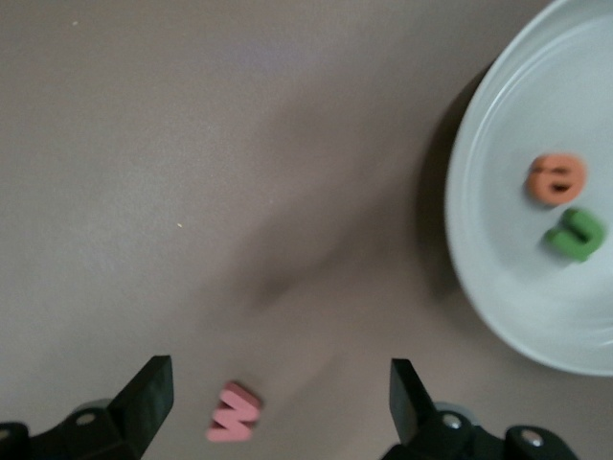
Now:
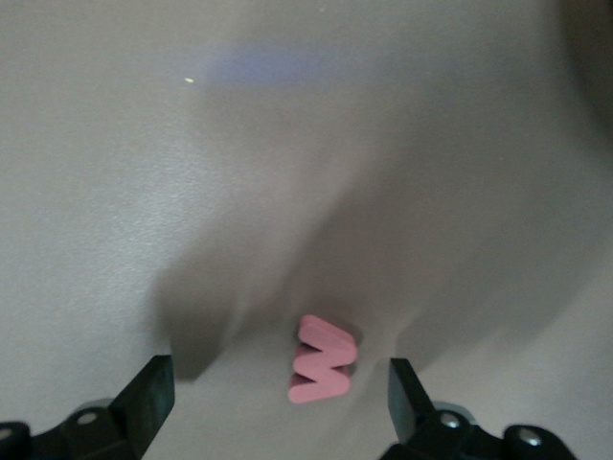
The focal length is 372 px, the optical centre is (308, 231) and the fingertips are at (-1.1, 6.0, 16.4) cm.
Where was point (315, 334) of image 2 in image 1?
[231, 397]
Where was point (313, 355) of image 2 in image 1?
[228, 411]
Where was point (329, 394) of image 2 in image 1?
[236, 439]
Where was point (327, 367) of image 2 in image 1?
[237, 421]
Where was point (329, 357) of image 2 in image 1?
[239, 414]
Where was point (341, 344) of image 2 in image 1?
[248, 407]
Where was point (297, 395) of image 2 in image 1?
[213, 436]
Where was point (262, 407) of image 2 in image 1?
[188, 441]
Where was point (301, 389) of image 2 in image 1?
[216, 432]
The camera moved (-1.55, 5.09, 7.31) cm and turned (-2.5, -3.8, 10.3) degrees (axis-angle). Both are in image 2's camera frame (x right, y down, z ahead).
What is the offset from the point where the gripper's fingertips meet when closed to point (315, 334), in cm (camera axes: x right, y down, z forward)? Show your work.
In image 1: (231, 397)
Lens distortion: small
With the camera's turn undone = (231, 397) rotated by (2.5, 3.8, -10.3) degrees = (286, 385)
Disparity in y = 385 - 334 = 51 px
Pixels from centre = 385 - 231 = 154 px
Depth = (focal length · move down - pixels from centre · move ahead) / disparity = (372 · 5.09 - 154 · 7.31) / 51 = (1893.48 - 1125.74) / 51 = 767.74 / 51 = 15.1 cm
Right of the camera = (x - centre x) · depth / focal length = (315 - 308) · 15.1 / 372 = 0.3 cm
Down from the camera = (y - centre y) · depth / focal length = (334 - 231) · 15.1 / 372 = 4.2 cm
From the fingertips = (right, down, depth) - fingertips = (0.3, 4.2, 15.1) - (-1.1, 6.0, 16.4) = (1.4, -1.8, -1.3) cm
Between the fingers? no
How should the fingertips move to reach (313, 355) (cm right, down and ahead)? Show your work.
In image 1: (228, 411)
Lens distortion: small
With the camera's turn undone = (228, 411) rotated by (2.5, 3.8, -10.3) degrees = (286, 399)
Disparity in y = 399 - 355 = 44 px
Pixels from centre = 399 - 231 = 168 px
Depth = (focal length · move down - pixels from centre · move ahead) / disparity = (372 · 5.09 - 168 · 7.31) / 44 = (1893.48 - 1228.08) / 44 = 665.4 / 44 = 15.1 cm
Right of the camera = (x - centre x) · depth / focal length = (313 - 308) · 15.1 / 372 = 0.2 cm
Down from the camera = (y - centre y) · depth / focal length = (355 - 231) · 15.1 / 372 = 5.0 cm
From the fingertips = (right, down, depth) - fingertips = (0.2, 5.0, 15.1) - (-1.1, 6.0, 16.4) = (1.3, -1.0, -1.3) cm
Between the fingers? maybe
